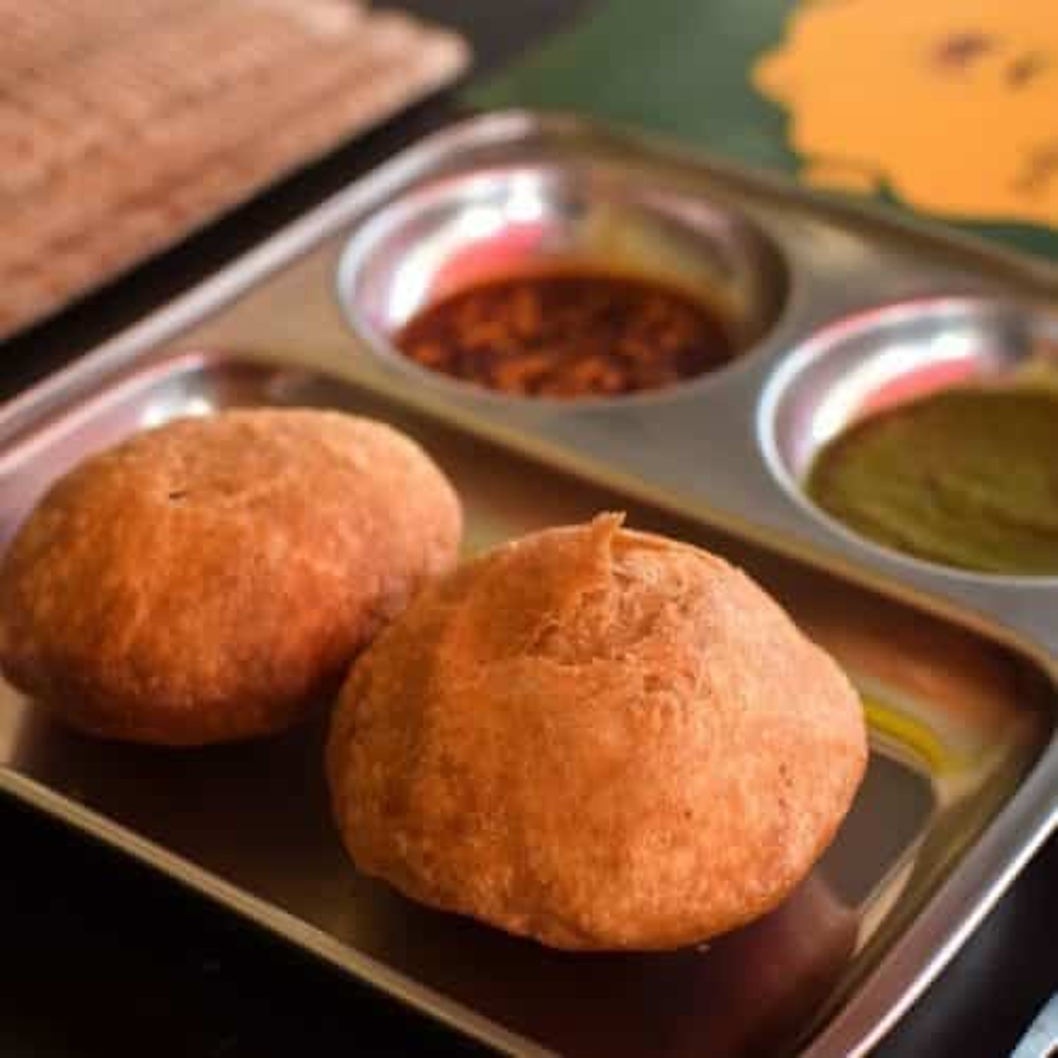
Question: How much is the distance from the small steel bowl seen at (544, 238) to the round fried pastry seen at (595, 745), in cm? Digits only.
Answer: 20.7

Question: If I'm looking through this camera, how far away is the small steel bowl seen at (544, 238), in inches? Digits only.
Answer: 22.5

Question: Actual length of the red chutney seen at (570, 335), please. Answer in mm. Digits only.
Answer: 64

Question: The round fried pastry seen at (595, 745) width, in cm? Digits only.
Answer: 7.6

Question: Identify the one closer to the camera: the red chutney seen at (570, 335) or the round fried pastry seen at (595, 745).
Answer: round fried pastry

